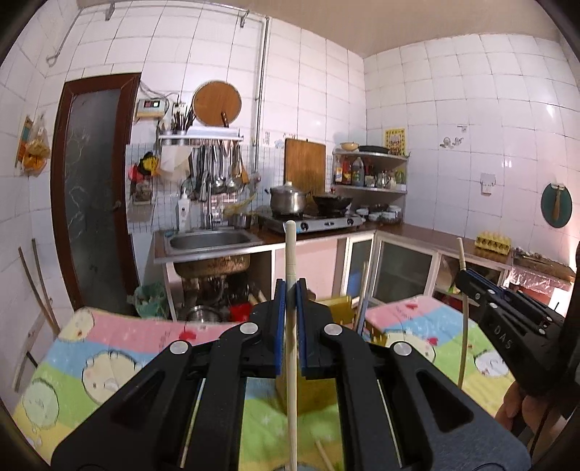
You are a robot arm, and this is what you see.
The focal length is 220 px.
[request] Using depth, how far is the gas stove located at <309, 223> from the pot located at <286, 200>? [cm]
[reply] roughly 20.2 cm
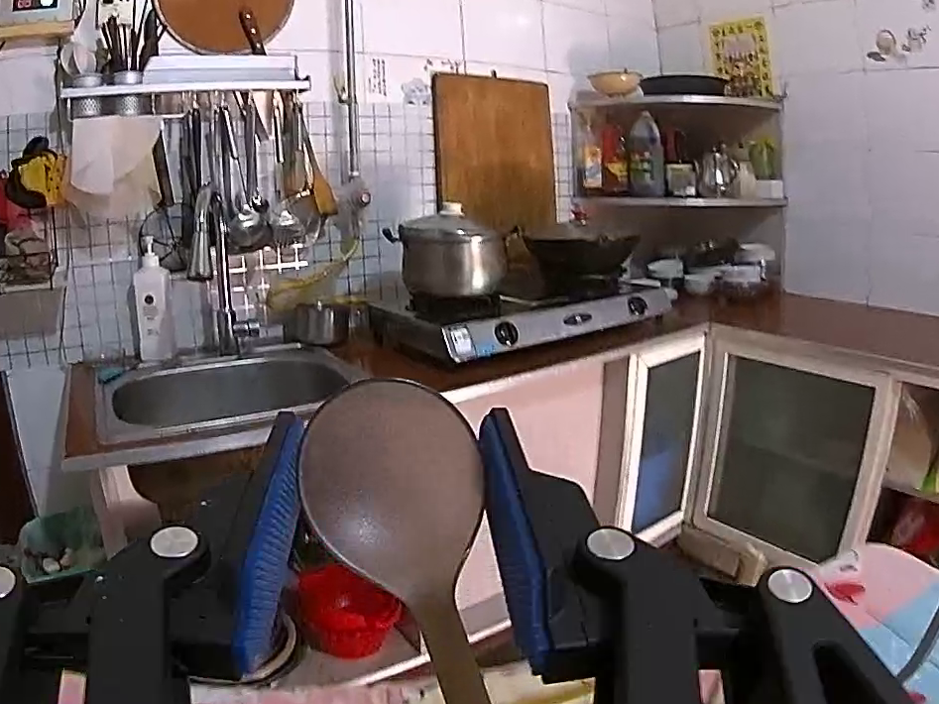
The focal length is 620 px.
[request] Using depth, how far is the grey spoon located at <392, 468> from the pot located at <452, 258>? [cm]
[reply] roughly 121.3 cm
